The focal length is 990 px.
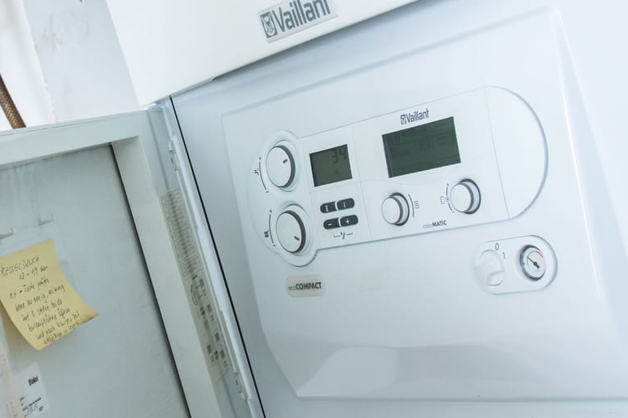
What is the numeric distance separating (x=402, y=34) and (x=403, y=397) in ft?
1.09

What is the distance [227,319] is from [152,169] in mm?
180

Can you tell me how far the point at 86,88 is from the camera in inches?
61.6

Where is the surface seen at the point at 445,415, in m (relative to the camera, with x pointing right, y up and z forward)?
(0.12, -0.19, 0.91)

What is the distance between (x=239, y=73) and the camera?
98 centimetres

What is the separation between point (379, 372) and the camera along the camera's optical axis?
93 centimetres

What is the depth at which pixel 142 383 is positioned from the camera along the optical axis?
1002mm

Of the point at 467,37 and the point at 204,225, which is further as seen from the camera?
the point at 204,225

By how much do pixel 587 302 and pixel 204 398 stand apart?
44 centimetres

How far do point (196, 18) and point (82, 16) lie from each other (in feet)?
2.21

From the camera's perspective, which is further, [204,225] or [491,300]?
[204,225]

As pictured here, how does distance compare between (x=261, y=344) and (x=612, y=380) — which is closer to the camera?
(x=612, y=380)

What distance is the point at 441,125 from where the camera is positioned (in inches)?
32.8

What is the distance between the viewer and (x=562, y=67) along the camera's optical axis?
2.49ft

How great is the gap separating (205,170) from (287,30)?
0.22 meters

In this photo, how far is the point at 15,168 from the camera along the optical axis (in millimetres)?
899

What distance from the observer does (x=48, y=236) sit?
3.02 feet

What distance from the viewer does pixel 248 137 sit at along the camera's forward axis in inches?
39.0

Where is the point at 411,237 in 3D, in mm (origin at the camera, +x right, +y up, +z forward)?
(84, -25, 871)

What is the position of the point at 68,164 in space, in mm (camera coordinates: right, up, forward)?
(-246, 44, 975)

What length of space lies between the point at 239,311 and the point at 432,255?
0.27 meters
